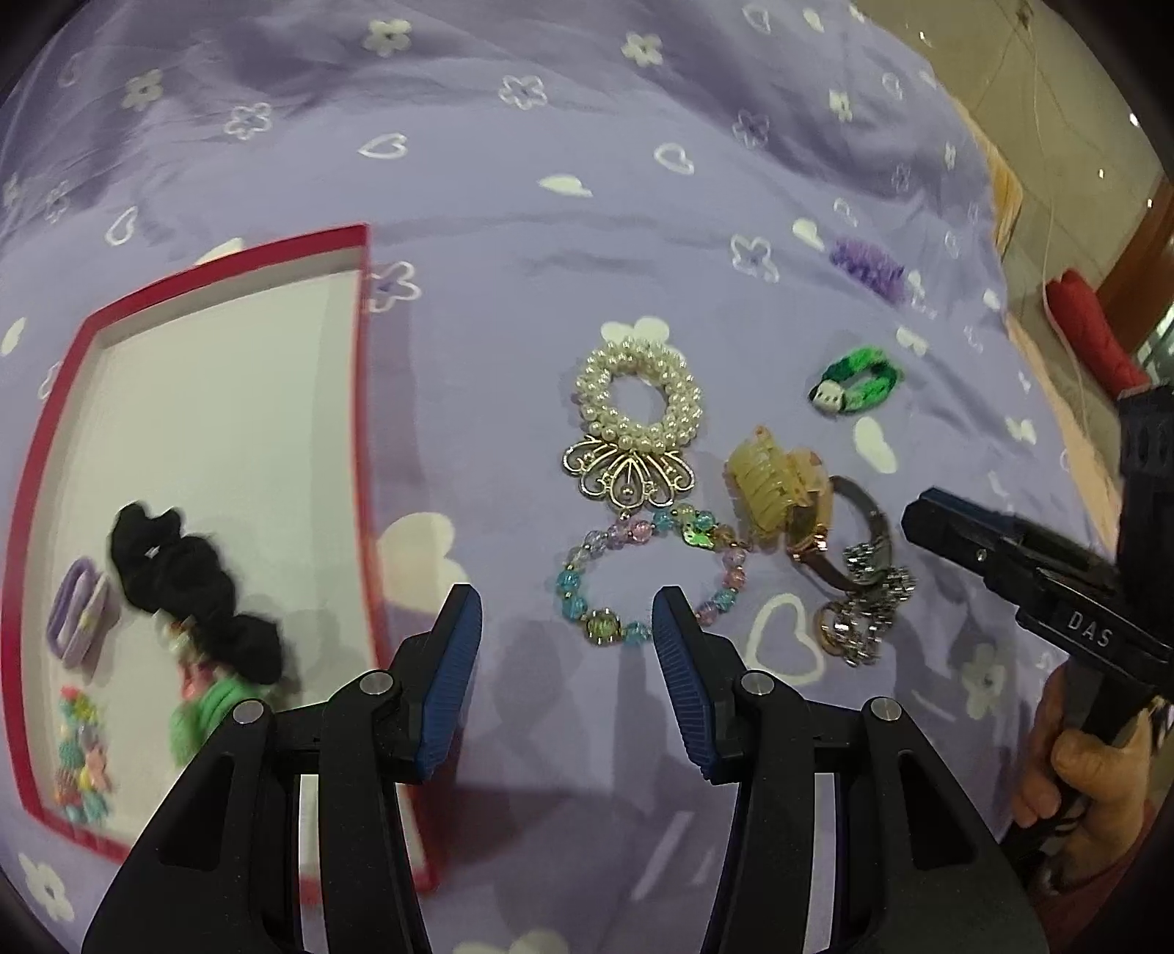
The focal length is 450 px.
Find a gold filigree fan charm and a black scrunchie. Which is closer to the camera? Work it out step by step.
Gold filigree fan charm: at (629, 473), depth: about 17.9 cm
Black scrunchie: at (191, 580), depth: about 11.2 cm
Compare the depths: 11.2 < 17.9
Closer to the camera: black scrunchie
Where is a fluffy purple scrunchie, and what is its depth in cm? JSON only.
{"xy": [866, 265], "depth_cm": 29.5}
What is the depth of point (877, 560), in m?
0.177
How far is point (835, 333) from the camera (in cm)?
25.7
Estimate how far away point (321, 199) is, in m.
0.229
